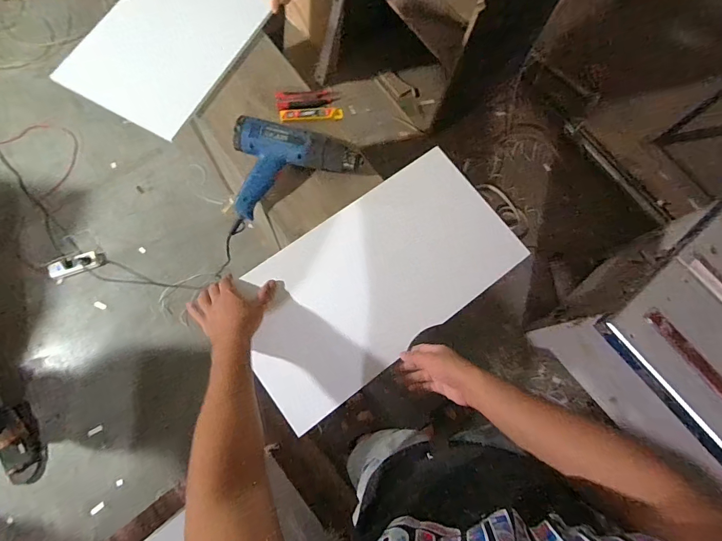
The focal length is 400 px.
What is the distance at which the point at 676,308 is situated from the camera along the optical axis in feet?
2.791

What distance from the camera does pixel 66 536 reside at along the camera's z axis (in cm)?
130.0

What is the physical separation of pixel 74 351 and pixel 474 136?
177.1cm

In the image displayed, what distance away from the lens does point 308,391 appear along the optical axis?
0.705 m

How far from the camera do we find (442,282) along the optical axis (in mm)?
802

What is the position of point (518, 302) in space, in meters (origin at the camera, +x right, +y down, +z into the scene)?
(0.646, 0.132, 1.635)

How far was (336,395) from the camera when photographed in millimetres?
704

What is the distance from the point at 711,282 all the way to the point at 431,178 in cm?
60.2

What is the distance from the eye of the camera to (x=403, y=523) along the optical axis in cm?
35.6

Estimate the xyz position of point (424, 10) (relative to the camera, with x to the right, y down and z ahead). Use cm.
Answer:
(23.3, -95.6, 146.0)

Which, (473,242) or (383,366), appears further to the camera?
(473,242)

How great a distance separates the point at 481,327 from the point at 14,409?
170.1 centimetres

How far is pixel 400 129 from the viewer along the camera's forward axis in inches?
72.21

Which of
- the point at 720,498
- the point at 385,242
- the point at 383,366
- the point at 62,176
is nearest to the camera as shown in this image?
the point at 383,366

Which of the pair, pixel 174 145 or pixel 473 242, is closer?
pixel 473 242

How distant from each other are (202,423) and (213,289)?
0.286 meters

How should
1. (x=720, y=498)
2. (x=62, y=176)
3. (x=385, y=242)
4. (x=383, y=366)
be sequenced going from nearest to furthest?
(x=383, y=366) → (x=385, y=242) → (x=720, y=498) → (x=62, y=176)

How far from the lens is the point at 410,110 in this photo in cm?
180.6

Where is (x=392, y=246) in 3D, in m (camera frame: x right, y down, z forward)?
(0.063, -0.050, 0.810)

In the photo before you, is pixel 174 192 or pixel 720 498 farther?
pixel 174 192

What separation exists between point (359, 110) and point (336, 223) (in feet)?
4.019

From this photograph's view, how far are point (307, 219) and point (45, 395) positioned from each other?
121.0 centimetres

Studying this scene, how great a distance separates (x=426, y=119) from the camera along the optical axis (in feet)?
5.886
